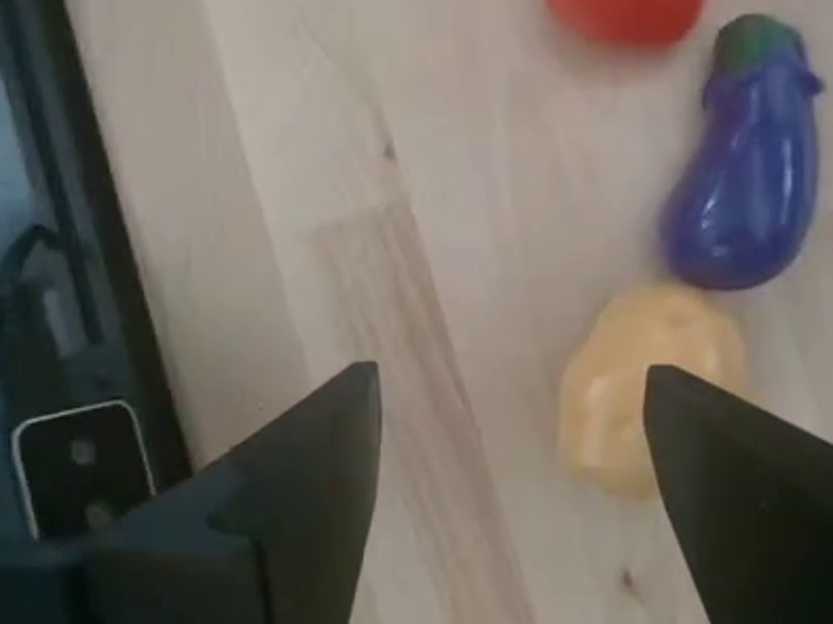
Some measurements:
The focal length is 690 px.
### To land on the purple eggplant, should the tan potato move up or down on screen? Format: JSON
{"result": "up"}

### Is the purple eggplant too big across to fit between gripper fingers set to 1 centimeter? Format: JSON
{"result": true}

